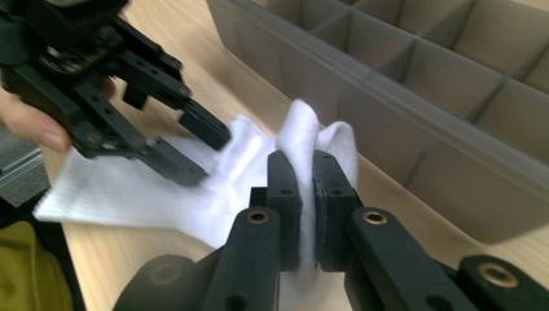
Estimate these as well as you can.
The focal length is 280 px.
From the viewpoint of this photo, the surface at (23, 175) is 108 centimetres away.
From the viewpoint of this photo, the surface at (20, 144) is 117 centimetres away.
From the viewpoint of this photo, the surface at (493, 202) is 13 centimetres away.
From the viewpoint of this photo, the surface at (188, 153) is 22 centimetres away.
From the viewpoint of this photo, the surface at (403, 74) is 21 centimetres away.
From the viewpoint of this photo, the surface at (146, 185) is 21 centimetres away.
